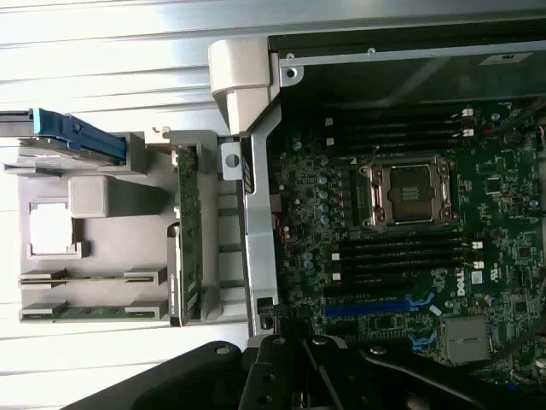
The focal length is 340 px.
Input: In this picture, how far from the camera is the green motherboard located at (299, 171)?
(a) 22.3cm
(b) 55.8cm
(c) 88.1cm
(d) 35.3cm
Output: d
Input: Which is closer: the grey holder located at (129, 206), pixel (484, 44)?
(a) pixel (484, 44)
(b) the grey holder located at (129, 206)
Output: a
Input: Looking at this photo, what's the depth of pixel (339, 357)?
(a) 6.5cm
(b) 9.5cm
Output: b
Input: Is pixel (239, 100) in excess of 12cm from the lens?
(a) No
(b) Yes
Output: b
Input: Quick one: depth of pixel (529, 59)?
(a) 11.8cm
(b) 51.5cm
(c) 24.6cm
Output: c
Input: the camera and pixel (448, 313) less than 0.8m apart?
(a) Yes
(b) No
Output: a
